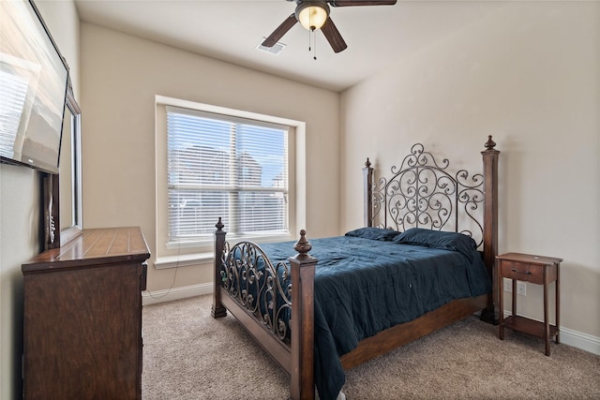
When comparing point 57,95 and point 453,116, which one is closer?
point 57,95

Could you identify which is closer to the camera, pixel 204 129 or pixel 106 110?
pixel 106 110

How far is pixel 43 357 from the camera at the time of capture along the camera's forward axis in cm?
104

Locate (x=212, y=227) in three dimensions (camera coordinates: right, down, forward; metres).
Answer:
(-1.17, 0.36, 3.79)

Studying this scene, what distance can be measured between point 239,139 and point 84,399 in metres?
3.31

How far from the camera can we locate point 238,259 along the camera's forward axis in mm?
2422

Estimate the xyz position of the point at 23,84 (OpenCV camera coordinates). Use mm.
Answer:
(-960, -401, 990)

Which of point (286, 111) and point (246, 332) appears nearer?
point (246, 332)

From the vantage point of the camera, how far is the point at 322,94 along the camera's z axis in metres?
4.46

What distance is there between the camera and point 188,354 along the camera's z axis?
209cm

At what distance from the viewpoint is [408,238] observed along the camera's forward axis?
2.92 meters

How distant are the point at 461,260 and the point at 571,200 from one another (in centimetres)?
92

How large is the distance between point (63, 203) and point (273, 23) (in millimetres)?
2402

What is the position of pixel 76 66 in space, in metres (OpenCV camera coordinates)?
(-2.00, -1.20, 2.55)

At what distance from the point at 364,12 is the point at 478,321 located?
3025mm

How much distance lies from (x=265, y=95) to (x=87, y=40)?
1.96 meters

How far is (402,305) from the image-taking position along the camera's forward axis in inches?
75.7

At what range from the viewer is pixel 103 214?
287 cm

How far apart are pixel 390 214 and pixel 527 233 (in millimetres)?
1482

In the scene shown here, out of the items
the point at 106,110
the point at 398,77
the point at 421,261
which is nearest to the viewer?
the point at 421,261

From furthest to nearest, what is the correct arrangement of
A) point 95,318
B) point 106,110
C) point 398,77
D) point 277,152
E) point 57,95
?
point 277,152 > point 398,77 > point 106,110 > point 57,95 > point 95,318

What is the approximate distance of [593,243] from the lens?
211 centimetres

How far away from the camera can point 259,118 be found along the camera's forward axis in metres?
4.02
